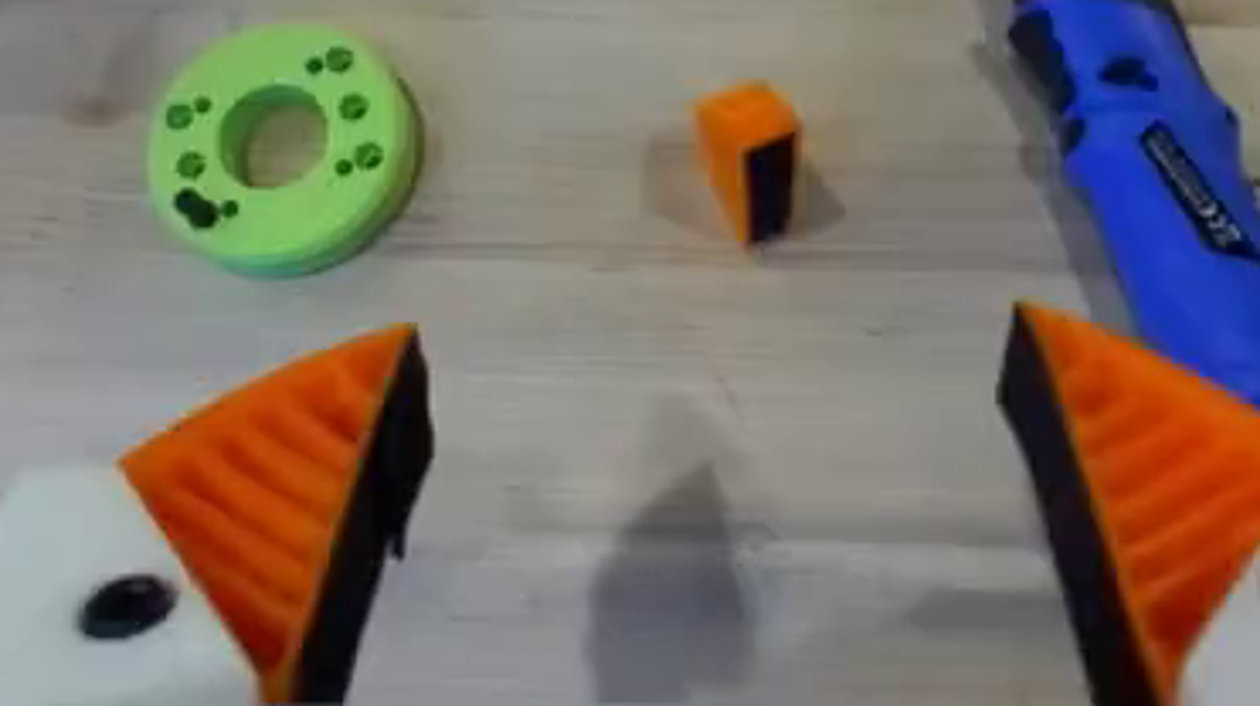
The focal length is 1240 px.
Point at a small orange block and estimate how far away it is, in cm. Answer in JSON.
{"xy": [745, 120], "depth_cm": 34.7}
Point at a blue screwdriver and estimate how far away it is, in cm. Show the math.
Position in the image: (1146, 123)
Opposite edges: (1072, 180), (1227, 109)
Span in pixels = sqrt((1227 - 1072)**2 + (180 - 109)**2) = 170 px
Actual span ~ 5.2 cm
Distance from the camera = focal length * actual span / span in pixels = 1240 * 5.2 / 170 = 37.9 cm
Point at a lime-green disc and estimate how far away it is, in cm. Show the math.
Position in the image: (270, 232)
Opposite edges: (151, 149), (419, 149)
Span in pixels = 419 - 151 = 268 px
Actual span ~ 9.1 cm
Distance from the camera = focal length * actual span / span in pixels = 1240 * 9.1 / 268 = 42.1 cm
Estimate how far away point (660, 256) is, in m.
0.422
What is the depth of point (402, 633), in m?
0.390
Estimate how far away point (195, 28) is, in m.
0.455
